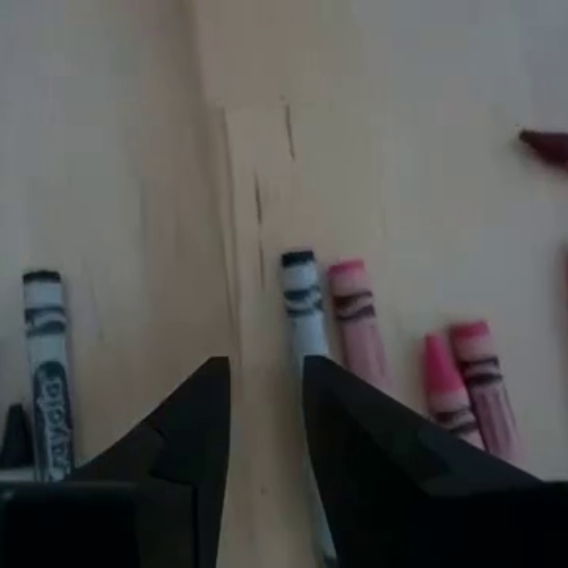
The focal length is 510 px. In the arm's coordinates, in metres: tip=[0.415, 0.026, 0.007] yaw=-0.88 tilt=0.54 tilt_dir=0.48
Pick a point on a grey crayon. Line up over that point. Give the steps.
Grey crayon: pixel (306, 308)
Going straight down, the gripper lands at: (258, 373)
Error right in the image ≈ 0.012 m
Error up in the image ≈ 0.016 m
Image right, in the arm's axes = (cos(yaw), sin(yaw)) = (cos(-0.88), sin(-0.88)) = (0.637, -0.771)
Image up, in the arm's axes = (-sin(yaw), cos(yaw)) = (0.771, 0.637)
Move = error right × image right + error up × image up = 0.012 × (0.637, -0.771) + 0.016 × (0.771, 0.637) = (0.020, 0.001) m
Goal = tip + move = (0.415, 0.026) + (0.020, 0.001) = (0.435, 0.027) m
Distance to move = √(0.020² + 0.001²) = 0.02002 m
Already lined up (within 0.02 m)? 0.02002 ≥ 0.02, so no
